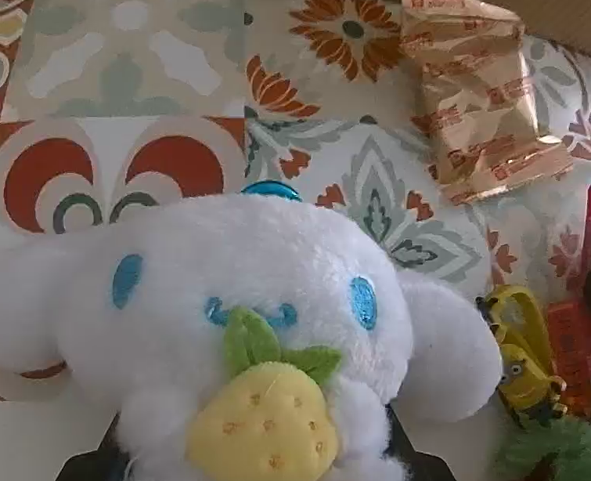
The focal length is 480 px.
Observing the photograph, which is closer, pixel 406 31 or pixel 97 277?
pixel 97 277

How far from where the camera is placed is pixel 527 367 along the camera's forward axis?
5.48 inches

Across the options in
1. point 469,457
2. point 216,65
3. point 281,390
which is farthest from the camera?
point 216,65

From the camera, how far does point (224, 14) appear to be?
0.18 m

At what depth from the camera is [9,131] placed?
0.493 ft

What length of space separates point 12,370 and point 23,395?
1.6cm

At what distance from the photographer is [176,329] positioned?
0.288 feet

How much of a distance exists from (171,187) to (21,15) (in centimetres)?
11.0

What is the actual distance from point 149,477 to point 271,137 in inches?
4.80

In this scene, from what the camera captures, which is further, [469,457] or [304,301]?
[469,457]

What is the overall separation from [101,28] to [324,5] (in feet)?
0.31

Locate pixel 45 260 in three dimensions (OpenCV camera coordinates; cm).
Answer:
(-6.2, 0.4, 10.9)

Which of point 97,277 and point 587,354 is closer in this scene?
point 97,277

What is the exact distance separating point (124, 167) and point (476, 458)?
15.9 cm

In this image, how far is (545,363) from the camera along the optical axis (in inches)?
6.04

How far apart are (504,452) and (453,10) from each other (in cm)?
16.4

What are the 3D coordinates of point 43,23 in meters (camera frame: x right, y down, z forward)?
(-0.101, -0.093, 0.166)

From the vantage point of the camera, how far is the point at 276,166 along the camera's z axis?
165 mm

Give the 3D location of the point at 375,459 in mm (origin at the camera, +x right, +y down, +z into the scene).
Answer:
(16, 41, 84)

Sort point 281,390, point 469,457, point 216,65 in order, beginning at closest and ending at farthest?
point 281,390 < point 469,457 < point 216,65

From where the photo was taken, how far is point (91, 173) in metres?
0.15

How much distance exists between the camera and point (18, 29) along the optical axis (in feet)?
0.54

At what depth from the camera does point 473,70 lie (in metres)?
0.17
